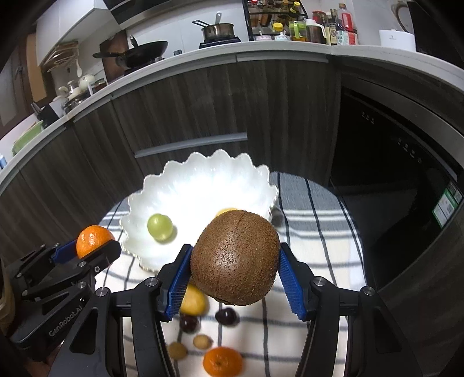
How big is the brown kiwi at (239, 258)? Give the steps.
True span ≈ 4.9 cm
Edges: (198, 238), (275, 276)
Apparent span = √((275 - 198)² + (276 - 238)²) = 86 px
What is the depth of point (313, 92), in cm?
56.7
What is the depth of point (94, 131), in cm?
68.7
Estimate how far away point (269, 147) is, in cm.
76.3
